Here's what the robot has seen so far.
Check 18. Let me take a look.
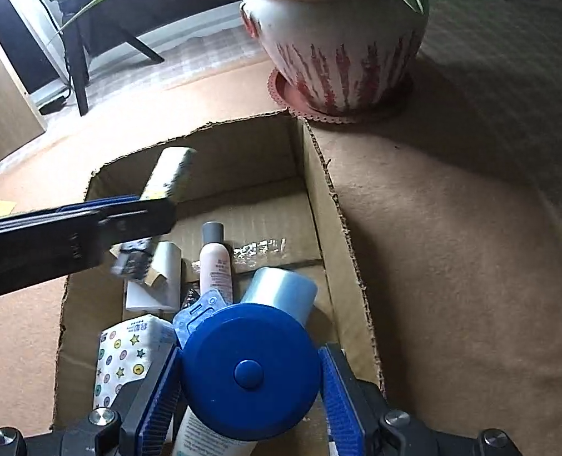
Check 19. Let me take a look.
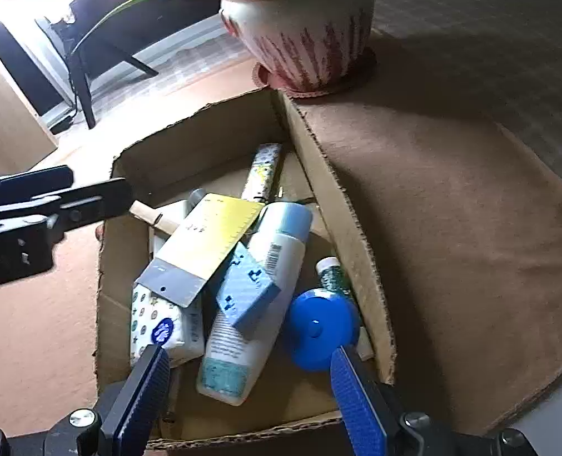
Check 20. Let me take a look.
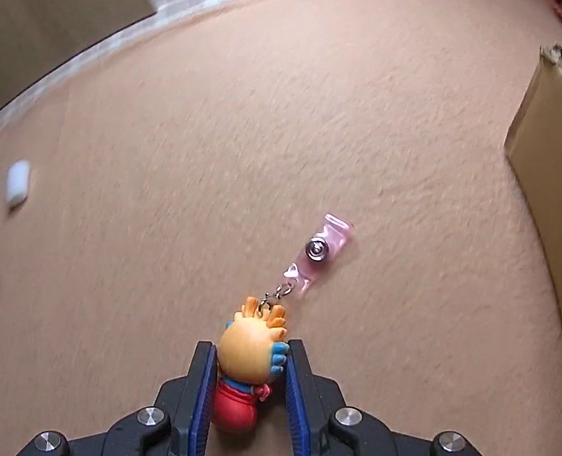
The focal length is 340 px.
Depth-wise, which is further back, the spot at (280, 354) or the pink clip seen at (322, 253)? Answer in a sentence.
Of the spot at (280, 354) and the pink clip seen at (322, 253), the more distant from the viewpoint is the pink clip seen at (322, 253).

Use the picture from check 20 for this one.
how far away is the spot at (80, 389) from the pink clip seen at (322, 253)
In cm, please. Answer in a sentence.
The 3D distance between the pink clip seen at (322, 253) and the spot at (80, 389) comes to 13.1 cm.

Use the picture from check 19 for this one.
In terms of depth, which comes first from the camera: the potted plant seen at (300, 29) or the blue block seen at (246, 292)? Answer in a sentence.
Of the potted plant seen at (300, 29) and the blue block seen at (246, 292), the camera is closer to the blue block.

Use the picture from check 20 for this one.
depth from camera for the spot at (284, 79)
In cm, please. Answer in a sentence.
The estimated depth of the spot at (284, 79) from the camera is 18.5 cm.

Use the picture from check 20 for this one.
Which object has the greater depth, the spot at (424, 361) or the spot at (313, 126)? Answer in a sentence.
Between the spot at (424, 361) and the spot at (313, 126), the greater distance from the camera belongs to the spot at (313, 126).

